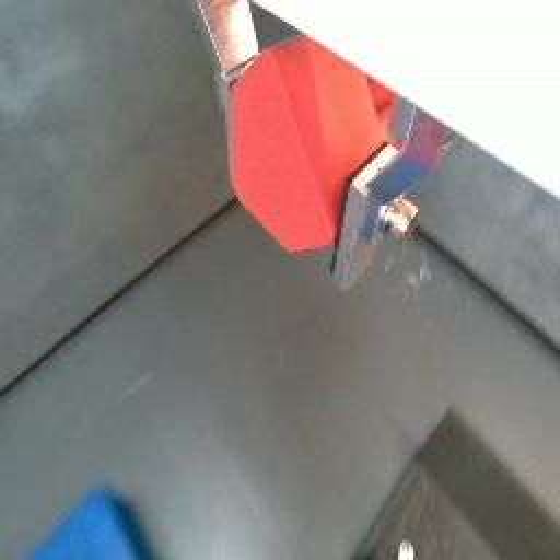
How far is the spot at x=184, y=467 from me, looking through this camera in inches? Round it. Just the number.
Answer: 10
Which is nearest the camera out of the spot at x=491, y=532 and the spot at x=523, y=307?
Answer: spot at x=491, y=532
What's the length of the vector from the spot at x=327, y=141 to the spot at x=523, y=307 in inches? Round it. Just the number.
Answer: 11
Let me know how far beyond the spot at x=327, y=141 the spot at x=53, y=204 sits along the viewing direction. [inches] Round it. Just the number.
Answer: 6
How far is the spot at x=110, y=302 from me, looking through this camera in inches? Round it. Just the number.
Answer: 12
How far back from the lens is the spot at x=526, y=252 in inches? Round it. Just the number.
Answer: 12
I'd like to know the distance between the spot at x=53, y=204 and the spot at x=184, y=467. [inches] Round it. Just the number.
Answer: 8
